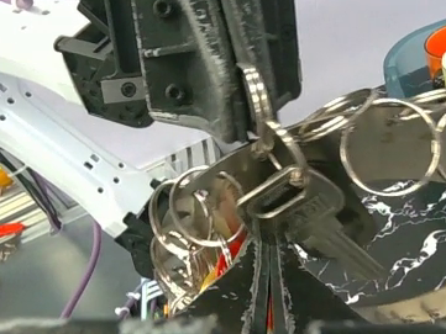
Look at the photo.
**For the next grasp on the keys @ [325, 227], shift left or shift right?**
right

